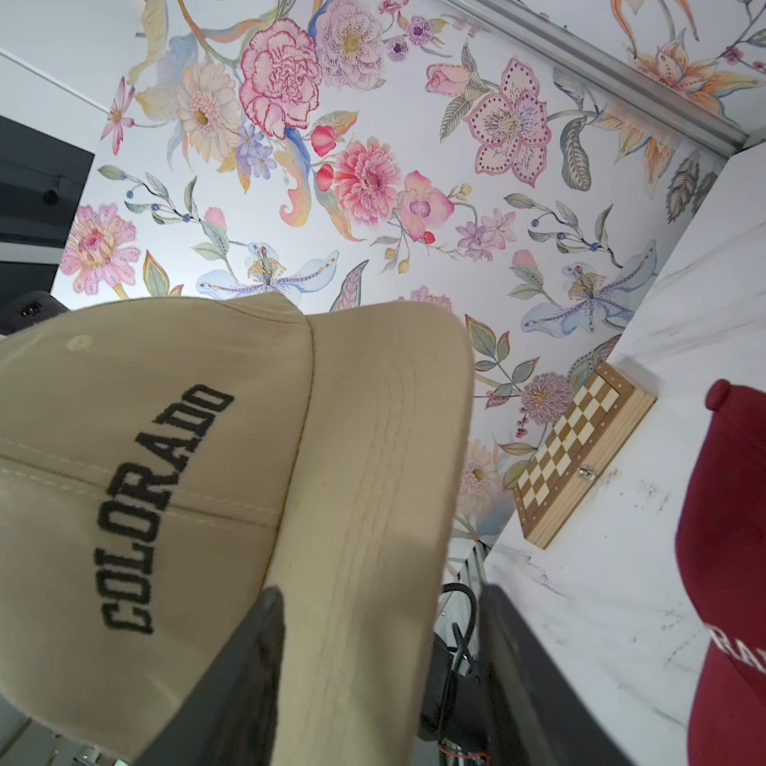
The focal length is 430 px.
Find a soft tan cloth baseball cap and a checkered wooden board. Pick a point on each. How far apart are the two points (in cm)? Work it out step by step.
Soft tan cloth baseball cap: at (165, 456), depth ~ 13.8 cm
Checkered wooden board: at (599, 410), depth ~ 56.0 cm
Offset in the image plane ~ 35.9 cm
Depth offset = 56.0 - 13.8 = 42.2 cm
Distance = sqrt(offset in the image plane**2 + depth offset**2) = sqrt(35.9**2 + 42.2**2) = 55.4 cm
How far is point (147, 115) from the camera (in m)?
0.753
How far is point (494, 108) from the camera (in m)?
0.697
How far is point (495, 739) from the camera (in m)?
0.084
